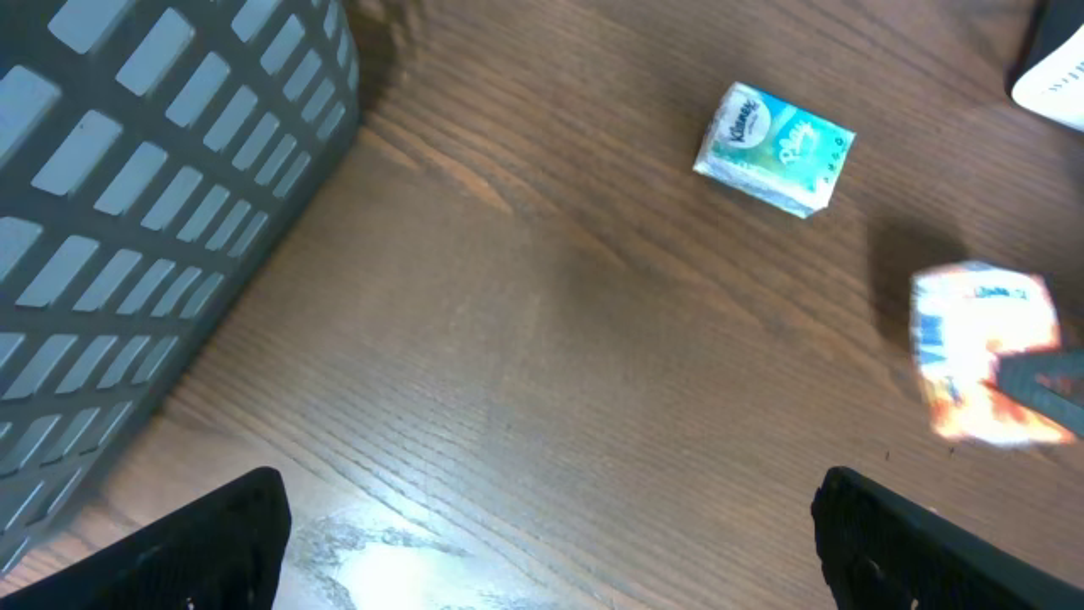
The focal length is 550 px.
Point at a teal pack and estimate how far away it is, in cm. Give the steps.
Pixel: (773, 151)
Edges: (711, 123), (837, 178)
Size in pixels = √((837 - 711)² + (178 - 123)²) = 137 px
True size ≈ 7.6 cm
Depth = focal length × true size / size in pixels = 550 × 7.6 / 137 = 30.5 cm
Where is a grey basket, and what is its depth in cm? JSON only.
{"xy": [178, 102], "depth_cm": 17.7}
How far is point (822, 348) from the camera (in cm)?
32.2
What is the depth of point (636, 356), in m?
0.319
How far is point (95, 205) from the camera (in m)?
0.170
